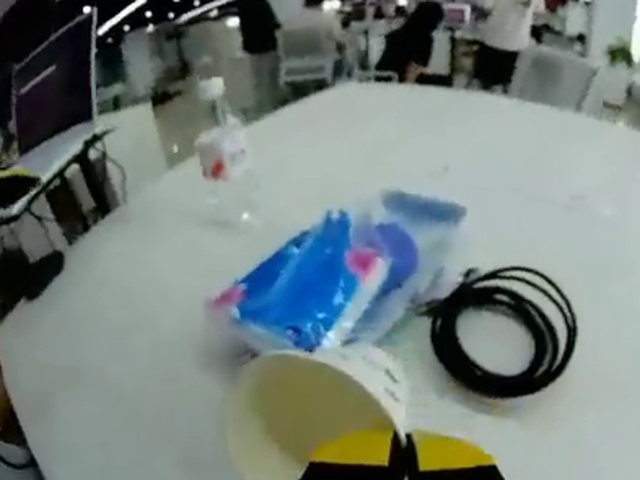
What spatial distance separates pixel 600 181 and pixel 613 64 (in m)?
3.118

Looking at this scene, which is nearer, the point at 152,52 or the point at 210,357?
the point at 210,357

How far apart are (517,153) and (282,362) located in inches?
20.93

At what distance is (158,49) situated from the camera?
4.271 meters

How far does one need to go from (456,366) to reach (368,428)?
0.429 ft

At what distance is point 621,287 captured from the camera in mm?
233

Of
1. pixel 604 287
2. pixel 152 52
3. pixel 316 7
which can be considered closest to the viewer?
pixel 604 287

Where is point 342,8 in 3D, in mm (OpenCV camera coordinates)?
(78, -2265, 2842)

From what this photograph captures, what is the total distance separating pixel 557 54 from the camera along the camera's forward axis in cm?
103.0

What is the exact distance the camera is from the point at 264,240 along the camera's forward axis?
0.380 meters

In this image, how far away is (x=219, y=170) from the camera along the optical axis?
0.374 meters

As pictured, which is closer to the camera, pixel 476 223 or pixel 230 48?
pixel 476 223

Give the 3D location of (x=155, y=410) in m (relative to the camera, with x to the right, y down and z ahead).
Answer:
(-0.137, 0.125, 0.227)

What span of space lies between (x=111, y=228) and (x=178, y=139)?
3575mm

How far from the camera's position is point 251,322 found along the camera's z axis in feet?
0.698

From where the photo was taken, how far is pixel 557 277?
0.261m

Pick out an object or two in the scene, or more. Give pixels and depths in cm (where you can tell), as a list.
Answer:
- blue plastic package [328,279]: 25.9 cm
- cream paper cup [300,417]: 11.2 cm
- coiled black cable [512,329]
- red label [217,170]: 37.4 cm

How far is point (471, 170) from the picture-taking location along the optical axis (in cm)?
45.0
